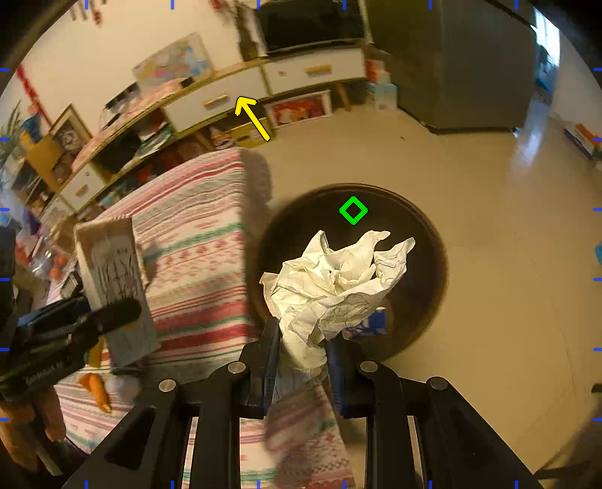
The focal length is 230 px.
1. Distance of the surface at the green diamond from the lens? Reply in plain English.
From where the picture was taken, the surface at the green diamond is about 36.3 cm away.
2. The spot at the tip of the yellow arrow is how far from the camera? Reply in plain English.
The distance from the camera to the spot at the tip of the yellow arrow is 83.1 cm.
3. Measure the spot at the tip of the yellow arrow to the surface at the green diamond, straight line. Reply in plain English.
The distance separating the spot at the tip of the yellow arrow and the surface at the green diamond is roughly 88.7 cm.
